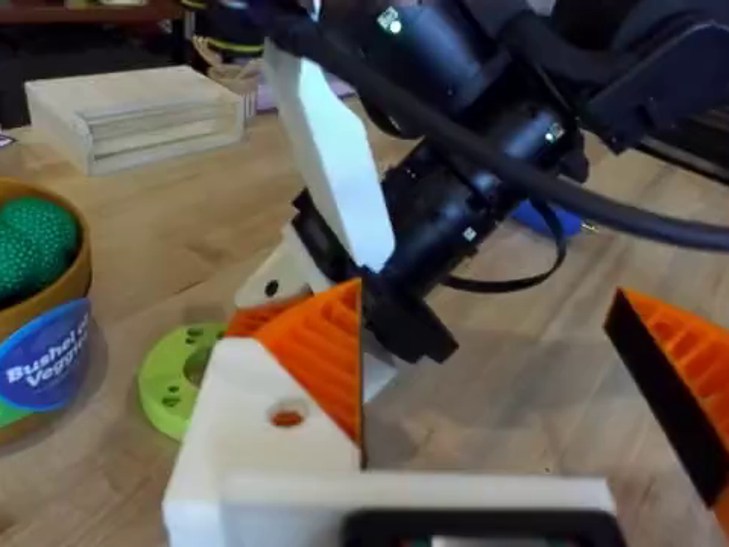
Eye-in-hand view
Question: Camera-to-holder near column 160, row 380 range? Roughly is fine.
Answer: 32 cm

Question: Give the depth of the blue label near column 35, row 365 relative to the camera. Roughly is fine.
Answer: 27 cm

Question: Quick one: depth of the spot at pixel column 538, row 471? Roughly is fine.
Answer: 35 cm

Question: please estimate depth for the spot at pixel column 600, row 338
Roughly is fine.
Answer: 47 cm

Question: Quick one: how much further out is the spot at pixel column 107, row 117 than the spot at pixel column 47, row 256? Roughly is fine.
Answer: 25 cm

